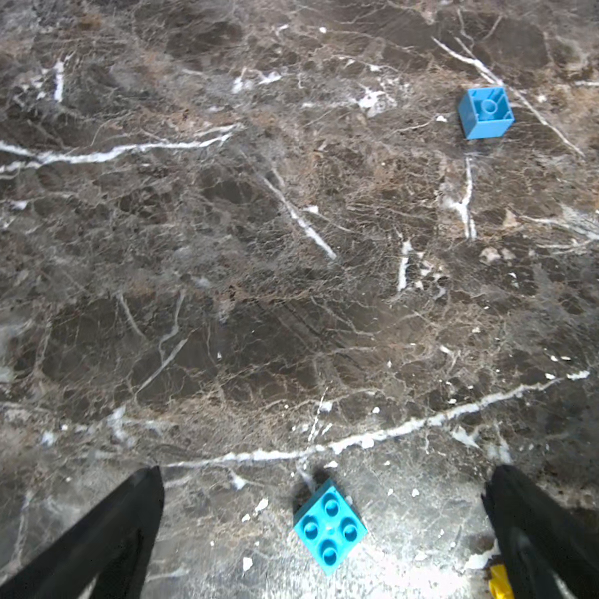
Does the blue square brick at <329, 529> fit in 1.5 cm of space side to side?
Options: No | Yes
No
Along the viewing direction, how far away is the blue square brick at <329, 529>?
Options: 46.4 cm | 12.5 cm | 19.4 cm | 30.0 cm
19.4 cm
